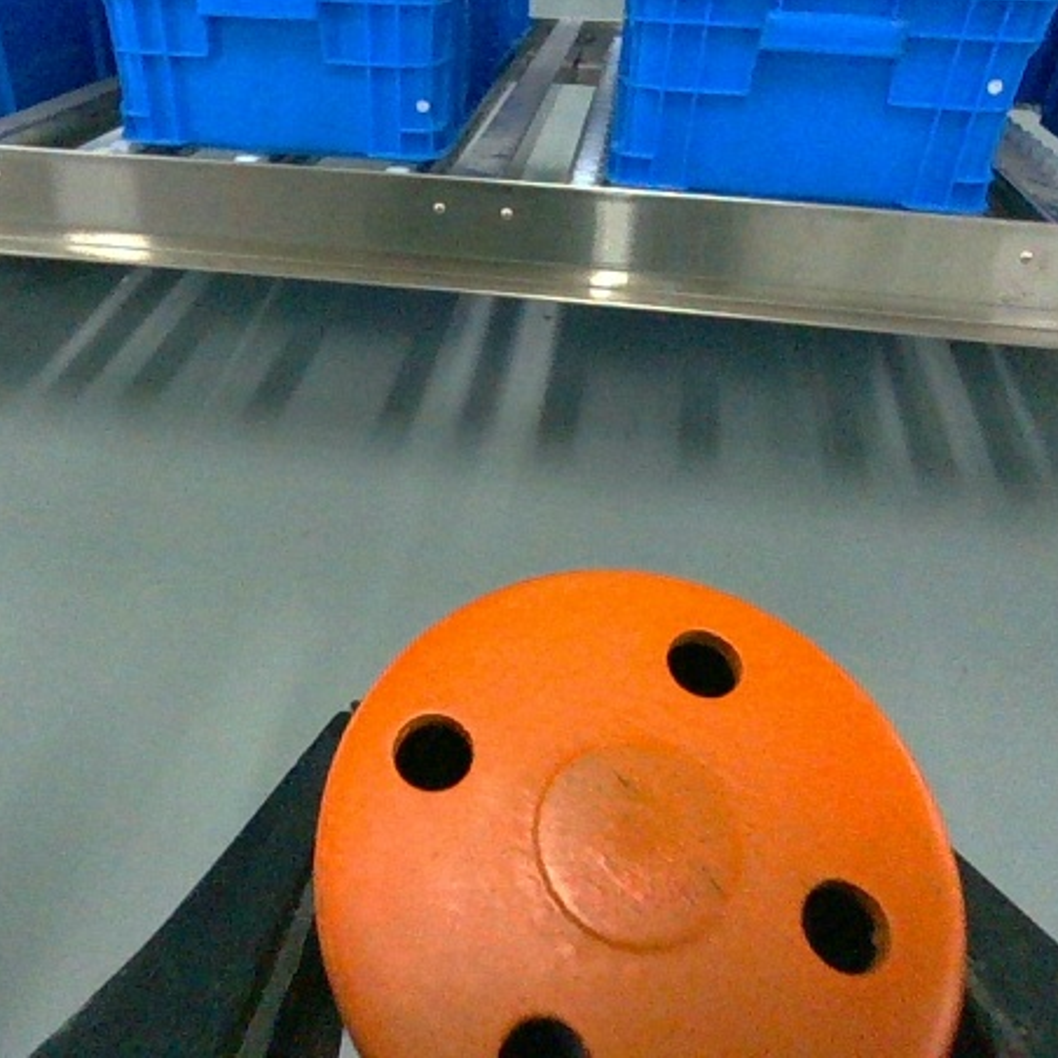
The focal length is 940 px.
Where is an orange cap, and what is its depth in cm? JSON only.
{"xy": [640, 825], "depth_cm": 6.6}
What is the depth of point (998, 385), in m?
1.168
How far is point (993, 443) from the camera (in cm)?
108.3
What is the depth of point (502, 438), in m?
1.103
